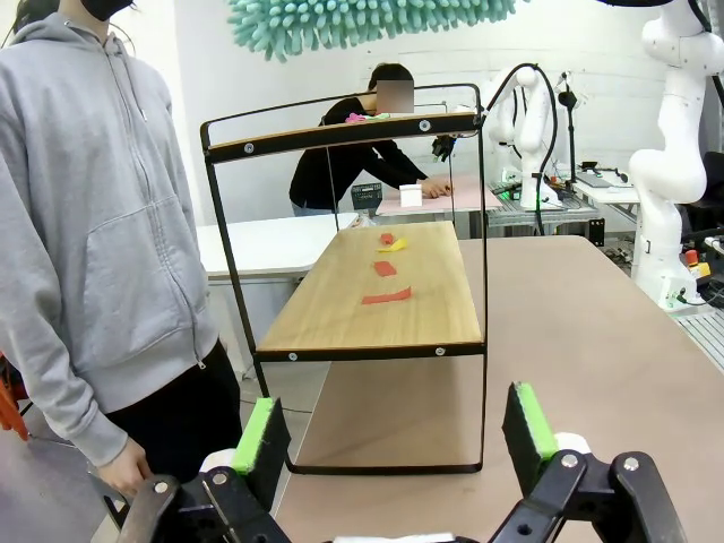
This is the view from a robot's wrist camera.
[INFO] farthest of the spot at pixel 42,241 and the spot at pixel 125,164: The spot at pixel 125,164
[INFO] the spot at pixel 541,123/the spot at pixel 531,437 closer to camera: The spot at pixel 531,437
[INFO] farthest of the spot at pixel 145,209 and the spot at pixel 320,333: The spot at pixel 145,209
[INFO] the spot at pixel 204,497 distance to camera: 9 cm
[INFO] Distance (the spot at pixel 204,497, the spot at pixel 145,209): 52 cm
[INFO] spatial distance the spot at pixel 125,164 to the spot at pixel 42,241: 15 cm
